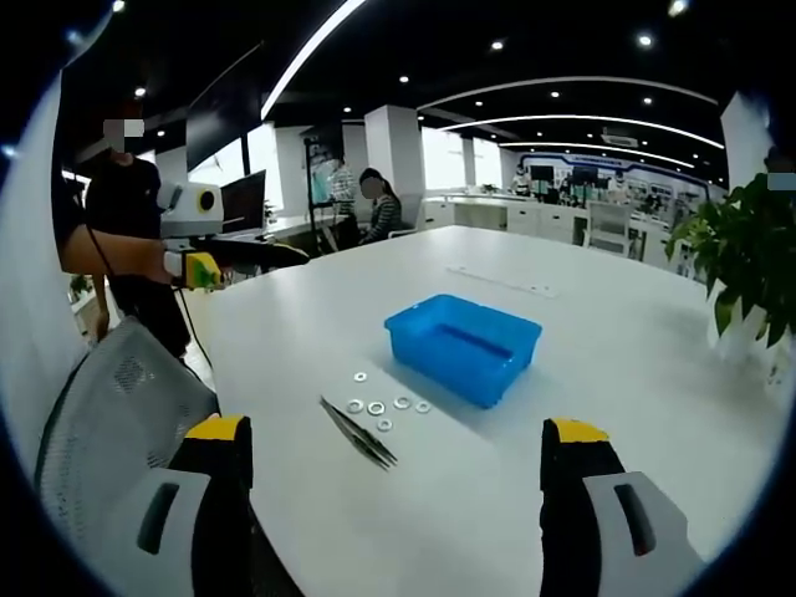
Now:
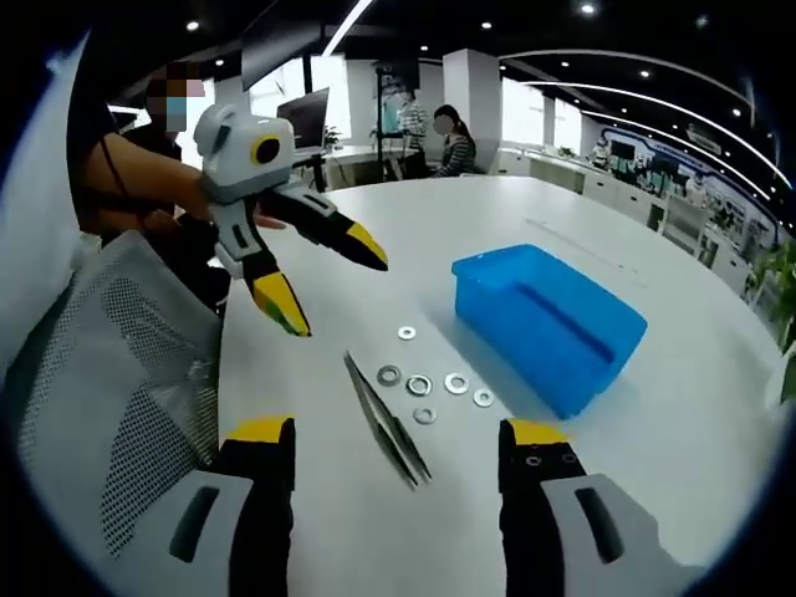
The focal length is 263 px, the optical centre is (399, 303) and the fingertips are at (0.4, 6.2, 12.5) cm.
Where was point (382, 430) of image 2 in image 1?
[357, 439]
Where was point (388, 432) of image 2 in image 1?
[361, 439]
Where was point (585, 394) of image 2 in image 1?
[497, 388]
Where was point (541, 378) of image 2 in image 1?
[461, 385]
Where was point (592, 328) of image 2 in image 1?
[499, 342]
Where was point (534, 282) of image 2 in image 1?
[449, 321]
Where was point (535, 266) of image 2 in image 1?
[448, 309]
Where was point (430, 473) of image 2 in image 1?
[396, 458]
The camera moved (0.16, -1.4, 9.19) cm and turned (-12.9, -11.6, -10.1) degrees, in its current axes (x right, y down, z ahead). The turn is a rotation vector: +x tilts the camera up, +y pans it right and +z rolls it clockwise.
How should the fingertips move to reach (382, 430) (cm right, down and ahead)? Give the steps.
In image 1: (357, 439)
Lens distortion: too large to triangulate
Depth ≈ 16.3 cm
Right of the camera ≈ -1.1 cm
Down from the camera ≈ 8.6 cm
Offset = (right, down, depth) - fingertips = (-1.1, 8.6, 16.3) - (0.4, 6.2, 12.5) = (-1.5, 2.4, 3.8) cm
Between the fingers? no
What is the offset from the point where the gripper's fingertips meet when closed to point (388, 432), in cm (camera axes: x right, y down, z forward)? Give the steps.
In image 1: (361, 439)
Lens distortion: too large to triangulate
Depth ≈ 16.2 cm
Right of the camera ≈ -0.8 cm
Down from the camera ≈ 8.7 cm
Offset = (right, down, depth) - fingertips = (-0.8, 8.7, 16.2) - (0.4, 6.2, 12.5) = (-1.2, 2.5, 3.7) cm
Between the fingers? no
